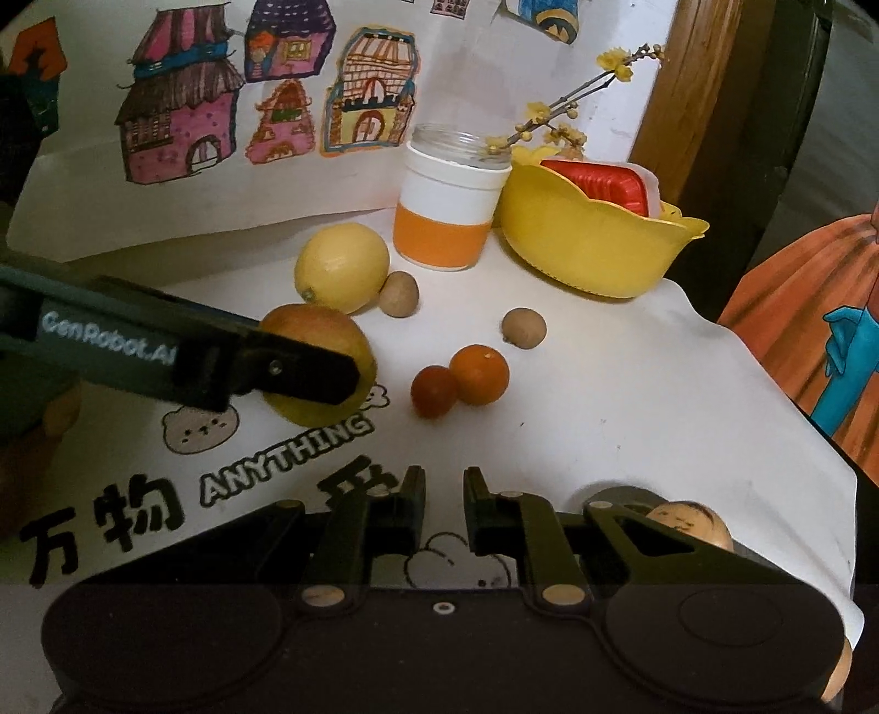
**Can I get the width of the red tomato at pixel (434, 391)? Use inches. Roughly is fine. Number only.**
1

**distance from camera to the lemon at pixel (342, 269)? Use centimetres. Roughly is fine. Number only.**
22

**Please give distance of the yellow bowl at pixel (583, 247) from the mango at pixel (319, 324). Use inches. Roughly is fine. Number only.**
9

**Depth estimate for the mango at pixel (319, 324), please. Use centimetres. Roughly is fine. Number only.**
16

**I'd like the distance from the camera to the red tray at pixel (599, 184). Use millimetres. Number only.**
302

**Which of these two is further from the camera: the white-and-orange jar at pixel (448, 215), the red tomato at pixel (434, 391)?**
white-and-orange jar

